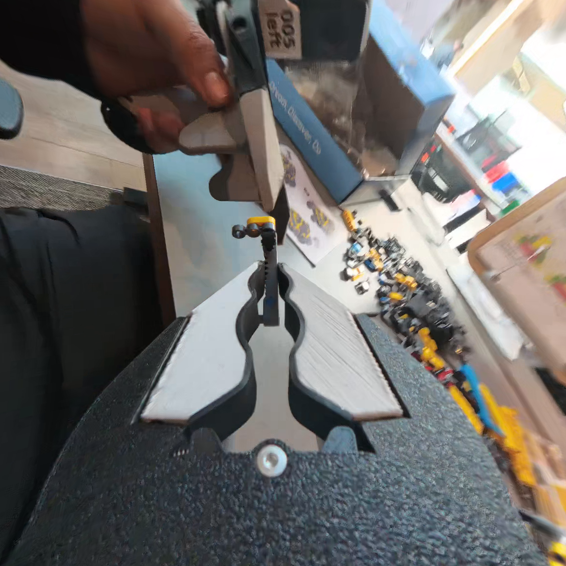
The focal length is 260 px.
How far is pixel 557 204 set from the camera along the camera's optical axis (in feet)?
1.539

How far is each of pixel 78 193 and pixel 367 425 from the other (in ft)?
3.906

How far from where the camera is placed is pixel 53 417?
0.520 feet

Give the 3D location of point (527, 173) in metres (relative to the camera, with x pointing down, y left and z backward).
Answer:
(-1.569, -3.502, -4.013)

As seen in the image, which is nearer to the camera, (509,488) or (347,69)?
(509,488)

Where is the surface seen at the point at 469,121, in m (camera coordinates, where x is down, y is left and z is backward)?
(-2.339, -2.698, -4.057)

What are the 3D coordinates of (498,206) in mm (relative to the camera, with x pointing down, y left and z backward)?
(-460, -1299, -1676)

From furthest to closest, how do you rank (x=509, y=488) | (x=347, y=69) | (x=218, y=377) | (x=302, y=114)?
(x=347, y=69) → (x=302, y=114) → (x=509, y=488) → (x=218, y=377)

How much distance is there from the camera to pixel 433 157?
215.3cm

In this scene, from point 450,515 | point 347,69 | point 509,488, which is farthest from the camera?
point 347,69

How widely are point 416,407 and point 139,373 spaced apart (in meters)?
0.074

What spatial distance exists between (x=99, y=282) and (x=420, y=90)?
0.428m

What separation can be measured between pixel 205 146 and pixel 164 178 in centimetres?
11.3

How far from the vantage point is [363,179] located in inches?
15.81

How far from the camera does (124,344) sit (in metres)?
0.240

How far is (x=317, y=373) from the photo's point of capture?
7.4 cm

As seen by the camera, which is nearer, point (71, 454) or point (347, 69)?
point (71, 454)

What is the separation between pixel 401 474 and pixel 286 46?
0.276 m

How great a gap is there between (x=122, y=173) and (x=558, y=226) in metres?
1.331

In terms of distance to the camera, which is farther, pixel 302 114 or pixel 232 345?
pixel 302 114

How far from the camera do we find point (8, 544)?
117 mm

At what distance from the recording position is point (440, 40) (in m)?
5.014

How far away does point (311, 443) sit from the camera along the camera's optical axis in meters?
0.194
